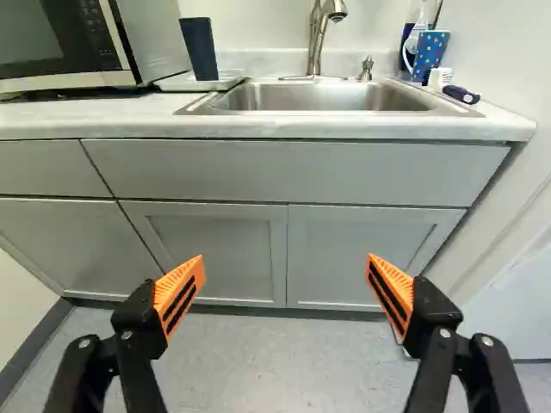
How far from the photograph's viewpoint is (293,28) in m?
0.762

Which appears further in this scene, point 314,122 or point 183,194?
point 183,194

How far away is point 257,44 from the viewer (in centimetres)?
79.7

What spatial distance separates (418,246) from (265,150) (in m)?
0.522

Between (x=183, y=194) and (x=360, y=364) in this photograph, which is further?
(x=360, y=364)

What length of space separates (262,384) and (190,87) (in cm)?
103.1

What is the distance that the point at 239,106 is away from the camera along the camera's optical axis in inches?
25.90

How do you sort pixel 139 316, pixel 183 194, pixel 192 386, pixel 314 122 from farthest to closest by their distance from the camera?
pixel 192 386 > pixel 183 194 > pixel 314 122 > pixel 139 316

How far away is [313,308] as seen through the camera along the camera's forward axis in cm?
87.7

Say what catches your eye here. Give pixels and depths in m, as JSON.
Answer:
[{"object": "cabinet doors", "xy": [353, 250], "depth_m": 0.631}, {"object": "sink", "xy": [318, 100], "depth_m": 0.766}, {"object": "microwave", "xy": [120, 48], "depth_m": 0.478}, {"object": "counter", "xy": [283, 126], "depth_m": 0.396}, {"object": "dotted mug", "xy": [430, 52], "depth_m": 0.633}, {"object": "tap", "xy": [318, 39], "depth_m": 0.711}]

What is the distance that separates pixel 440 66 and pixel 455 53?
70mm

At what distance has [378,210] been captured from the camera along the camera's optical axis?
1.710 ft

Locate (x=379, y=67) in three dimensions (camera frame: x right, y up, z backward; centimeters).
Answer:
(37.4, 57.5, -79.6)

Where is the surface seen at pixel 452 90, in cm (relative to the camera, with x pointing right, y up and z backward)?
(42.3, 31.1, -50.6)

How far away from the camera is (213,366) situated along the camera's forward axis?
794 millimetres

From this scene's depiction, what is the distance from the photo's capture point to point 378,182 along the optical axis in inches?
18.45

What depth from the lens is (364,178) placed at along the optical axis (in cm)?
46.3

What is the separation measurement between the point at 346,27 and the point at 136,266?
117.8 cm
